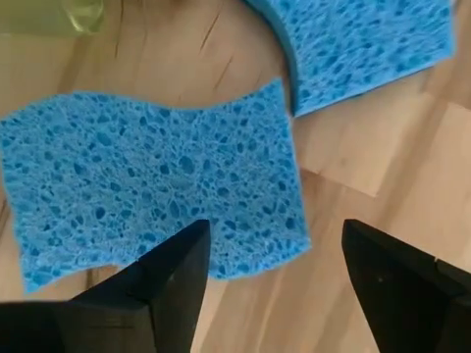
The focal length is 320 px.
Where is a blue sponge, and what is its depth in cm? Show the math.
Location: (124, 167)
Edge pixels: (7, 194), (297, 176)
Size in pixels = √((297 - 7)² + (194 - 176)²) = 291 px
True size ≈ 10.1 cm
Distance from the camera = focal length · true size / size in pixels = 320 · 10.1 / 291 = 11.1 cm
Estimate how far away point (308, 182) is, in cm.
13.1
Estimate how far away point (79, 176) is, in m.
0.110
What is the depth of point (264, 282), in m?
0.131
